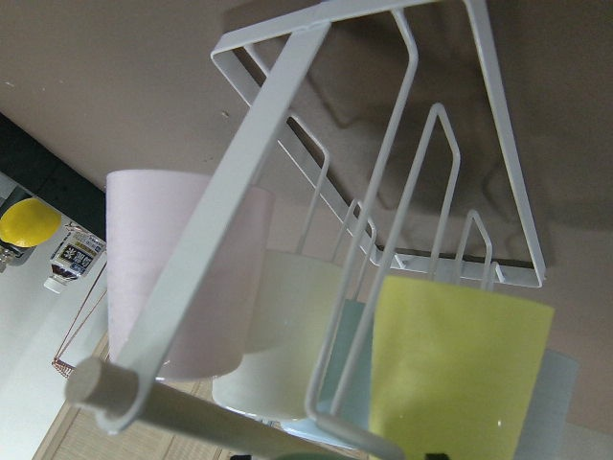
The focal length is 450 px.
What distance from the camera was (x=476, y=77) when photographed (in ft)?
0.635

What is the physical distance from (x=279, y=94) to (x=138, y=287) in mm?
93

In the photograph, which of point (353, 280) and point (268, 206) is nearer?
point (268, 206)

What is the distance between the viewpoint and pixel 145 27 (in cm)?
24.8

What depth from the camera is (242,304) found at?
191mm

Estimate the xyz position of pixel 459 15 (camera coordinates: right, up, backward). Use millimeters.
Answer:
(59, 84, -172)

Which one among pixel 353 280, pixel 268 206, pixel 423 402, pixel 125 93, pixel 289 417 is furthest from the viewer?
pixel 353 280

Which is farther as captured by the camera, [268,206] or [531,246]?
[531,246]

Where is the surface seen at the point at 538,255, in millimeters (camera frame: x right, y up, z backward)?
(149, -15, -285)

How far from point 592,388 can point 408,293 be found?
1.424 ft

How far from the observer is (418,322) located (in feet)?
0.578

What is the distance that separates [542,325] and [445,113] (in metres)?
0.100

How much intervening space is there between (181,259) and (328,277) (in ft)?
0.335

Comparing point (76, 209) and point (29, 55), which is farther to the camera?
point (76, 209)

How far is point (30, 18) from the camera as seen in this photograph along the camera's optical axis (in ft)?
0.927

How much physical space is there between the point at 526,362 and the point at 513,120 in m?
0.109

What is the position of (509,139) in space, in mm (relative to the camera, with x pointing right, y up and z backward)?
(94, 43, -207)

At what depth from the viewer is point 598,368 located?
431mm

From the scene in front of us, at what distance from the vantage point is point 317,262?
22.9 cm

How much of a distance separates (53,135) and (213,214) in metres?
0.379

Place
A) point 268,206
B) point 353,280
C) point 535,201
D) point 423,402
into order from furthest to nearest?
point 353,280 → point 535,201 → point 268,206 → point 423,402

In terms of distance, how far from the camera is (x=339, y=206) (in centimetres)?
33.1

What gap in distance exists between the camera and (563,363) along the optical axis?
0.720 ft
